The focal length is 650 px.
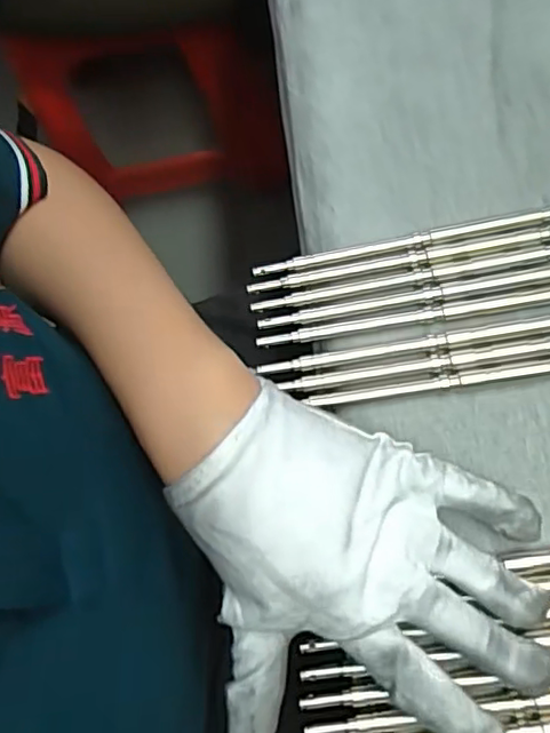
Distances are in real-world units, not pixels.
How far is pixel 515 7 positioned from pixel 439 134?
10.3 centimetres

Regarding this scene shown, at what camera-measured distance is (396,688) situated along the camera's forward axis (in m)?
0.277

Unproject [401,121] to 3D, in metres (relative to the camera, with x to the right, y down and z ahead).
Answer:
(0.073, -0.142, 0.352)

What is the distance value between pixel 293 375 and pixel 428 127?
0.160 meters

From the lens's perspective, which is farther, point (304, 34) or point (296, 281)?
point (304, 34)

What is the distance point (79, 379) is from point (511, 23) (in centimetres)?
31.6

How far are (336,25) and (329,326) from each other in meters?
0.188

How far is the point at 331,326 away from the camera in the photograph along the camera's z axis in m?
0.329

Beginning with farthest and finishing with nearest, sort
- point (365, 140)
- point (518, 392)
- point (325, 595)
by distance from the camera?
point (365, 140) → point (518, 392) → point (325, 595)

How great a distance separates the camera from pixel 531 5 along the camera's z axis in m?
0.360

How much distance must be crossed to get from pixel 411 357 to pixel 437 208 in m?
0.083

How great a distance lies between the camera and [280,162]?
1038 mm

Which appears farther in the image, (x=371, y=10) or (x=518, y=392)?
(x=371, y=10)

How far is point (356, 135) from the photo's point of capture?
35.3cm

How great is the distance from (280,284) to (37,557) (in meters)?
0.164

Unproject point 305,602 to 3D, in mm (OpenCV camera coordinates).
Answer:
(13, 84, 267)

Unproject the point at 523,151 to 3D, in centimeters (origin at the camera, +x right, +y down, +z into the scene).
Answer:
(13.8, -12.2, 34.2)

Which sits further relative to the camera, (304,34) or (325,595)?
(304,34)

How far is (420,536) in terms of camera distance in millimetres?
285

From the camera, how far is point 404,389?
0.322 metres

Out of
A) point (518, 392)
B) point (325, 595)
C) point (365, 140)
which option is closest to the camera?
point (325, 595)

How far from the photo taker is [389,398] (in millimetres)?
323

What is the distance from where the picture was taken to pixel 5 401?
0.246 metres
